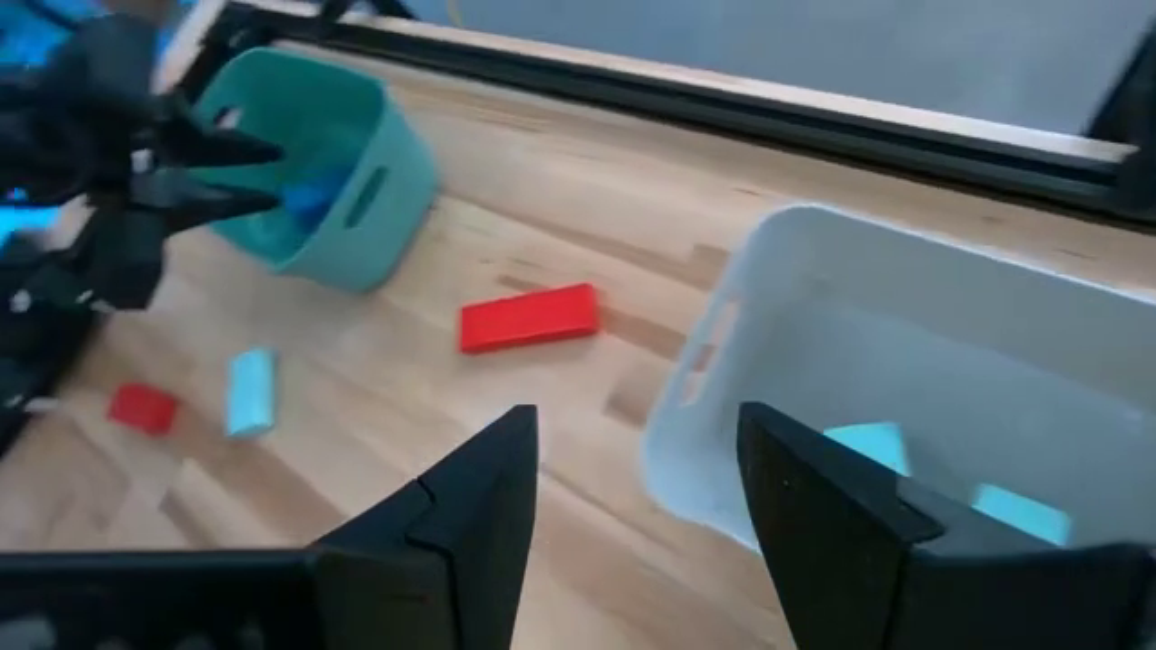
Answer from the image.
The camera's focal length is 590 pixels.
### Give me the width of the red block at (539, 316), please. In mm, please.
30 mm

### Depth-wise, the red block at (539, 316) or the green bin at (315, 107): which comes first?
The red block

### So how far is the green bin at (315, 107) from the light teal block at (1034, 517)? In mm, please.
546 mm

### How much distance separates the camera from the light teal block at (1034, 517)? In mm, please.
222 mm

